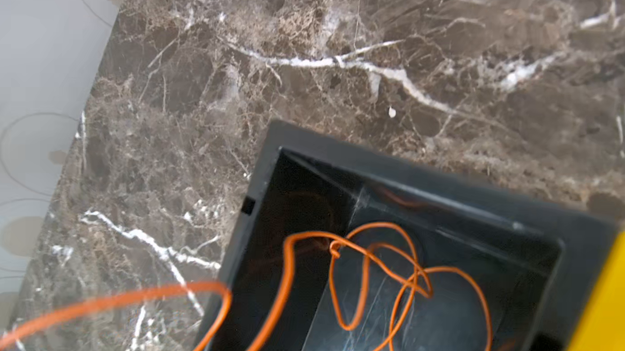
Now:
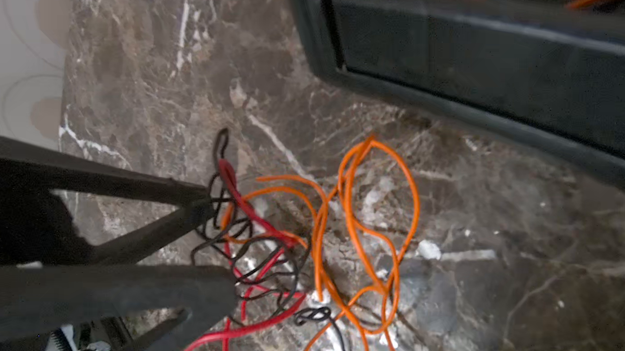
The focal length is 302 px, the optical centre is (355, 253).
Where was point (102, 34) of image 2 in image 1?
[65, 283]
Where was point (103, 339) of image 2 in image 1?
out of view
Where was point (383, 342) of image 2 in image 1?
out of view
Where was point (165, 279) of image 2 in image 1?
moved
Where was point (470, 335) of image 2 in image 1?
out of view
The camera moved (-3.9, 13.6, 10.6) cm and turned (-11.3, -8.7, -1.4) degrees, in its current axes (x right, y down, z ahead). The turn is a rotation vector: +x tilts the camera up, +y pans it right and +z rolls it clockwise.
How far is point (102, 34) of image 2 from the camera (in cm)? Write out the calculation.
Match in image 1: (65, 283)
Lens distortion: small, but non-square pixels can throw off triangulation
Depth ~ 26.6 cm
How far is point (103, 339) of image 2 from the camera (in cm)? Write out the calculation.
Match in image 1: out of view, so can't triangulate
Depth ~ 27.9 cm
